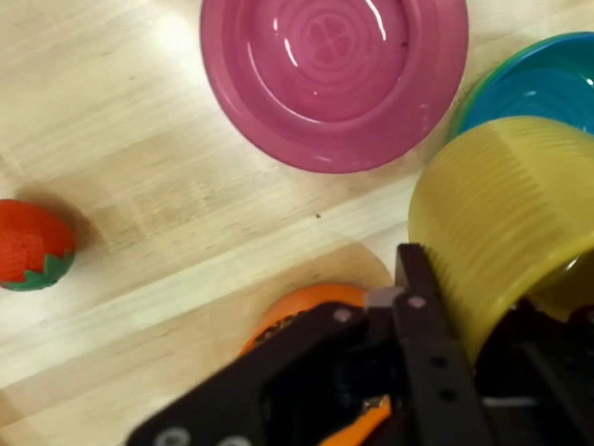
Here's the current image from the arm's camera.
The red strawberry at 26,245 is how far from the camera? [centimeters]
26.9 centimeters.
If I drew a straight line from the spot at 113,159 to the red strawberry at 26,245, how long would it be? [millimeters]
~63 millimeters
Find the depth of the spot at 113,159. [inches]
That's 11.6 inches.
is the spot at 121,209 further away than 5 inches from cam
Yes
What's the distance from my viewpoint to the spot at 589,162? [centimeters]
That's 12.5 centimeters.
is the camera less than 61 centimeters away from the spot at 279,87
Yes
